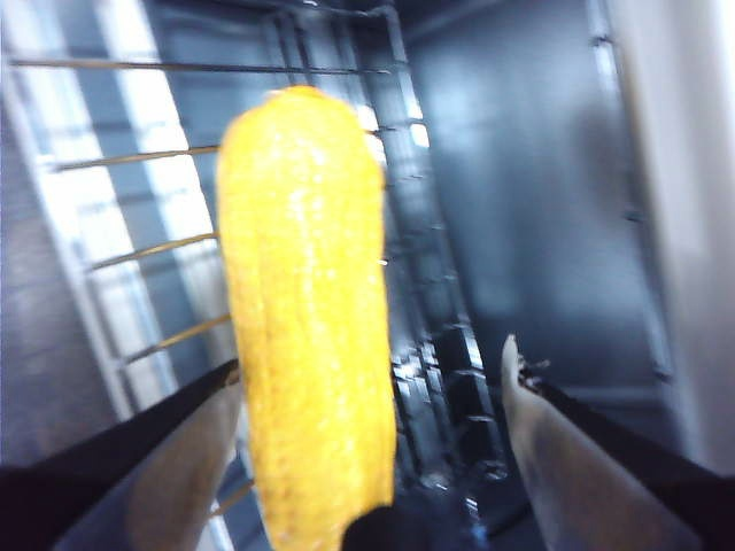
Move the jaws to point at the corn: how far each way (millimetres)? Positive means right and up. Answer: -17, +24
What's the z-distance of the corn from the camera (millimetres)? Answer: 126
